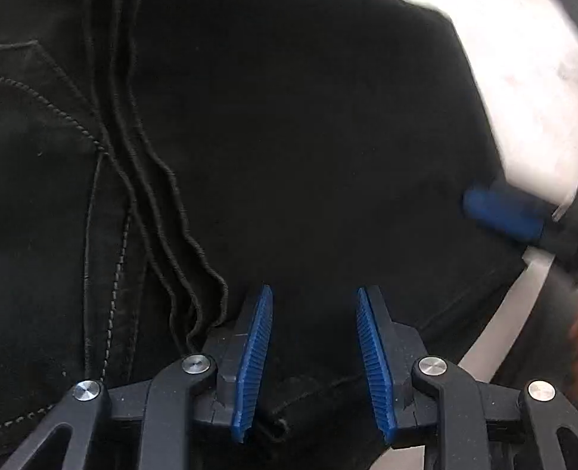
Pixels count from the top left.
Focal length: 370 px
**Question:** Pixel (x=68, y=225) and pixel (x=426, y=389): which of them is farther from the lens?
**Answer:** Seen from the camera, of pixel (x=68, y=225) and pixel (x=426, y=389) the further one is pixel (x=68, y=225).

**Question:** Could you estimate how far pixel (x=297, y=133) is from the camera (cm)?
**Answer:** The camera's distance to pixel (x=297, y=133) comes out to 14.2 cm.

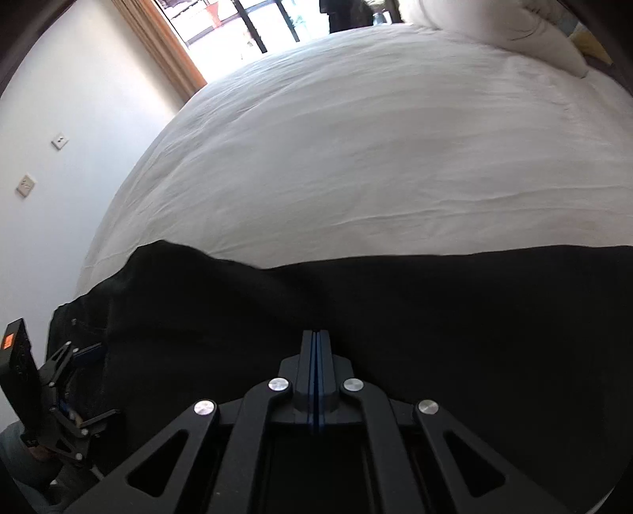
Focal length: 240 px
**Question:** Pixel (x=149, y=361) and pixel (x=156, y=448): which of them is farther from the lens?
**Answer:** Seen from the camera, of pixel (x=149, y=361) and pixel (x=156, y=448) the further one is pixel (x=149, y=361).

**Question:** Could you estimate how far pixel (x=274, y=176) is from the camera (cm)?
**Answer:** The camera's distance to pixel (x=274, y=176) comes out to 22.8 cm.

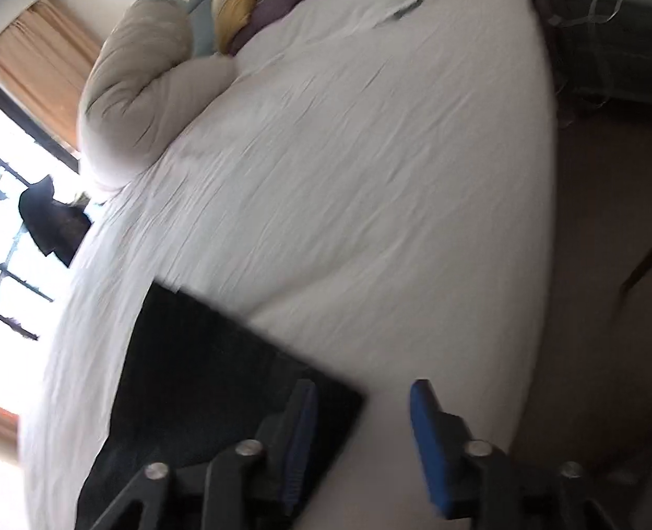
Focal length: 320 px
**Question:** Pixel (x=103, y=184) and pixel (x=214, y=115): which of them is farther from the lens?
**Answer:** Seen from the camera, of pixel (x=103, y=184) and pixel (x=214, y=115) the further one is pixel (x=103, y=184).

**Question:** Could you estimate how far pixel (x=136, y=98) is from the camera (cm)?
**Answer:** The camera's distance to pixel (x=136, y=98) comes out to 69.3 cm.

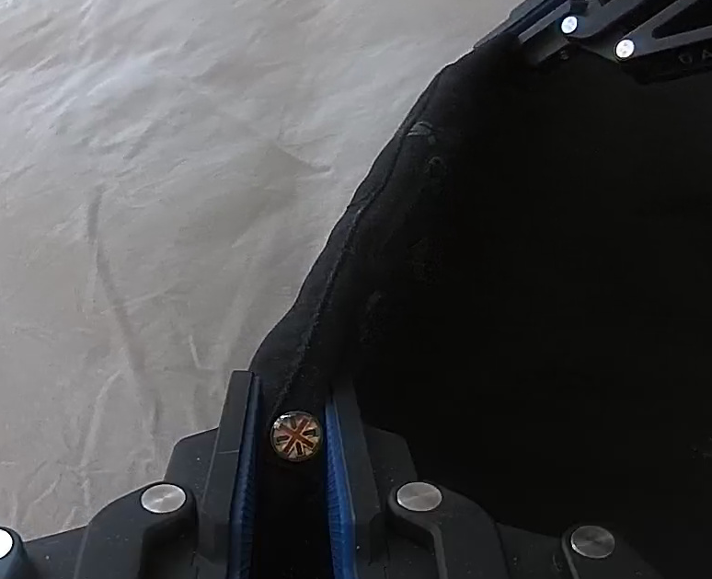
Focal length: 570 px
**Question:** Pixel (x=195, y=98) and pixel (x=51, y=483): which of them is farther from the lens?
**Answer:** Seen from the camera, of pixel (x=195, y=98) and pixel (x=51, y=483) the further one is pixel (x=195, y=98).

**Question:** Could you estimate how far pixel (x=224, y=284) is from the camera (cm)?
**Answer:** The camera's distance to pixel (x=224, y=284) comes out to 25.3 cm.

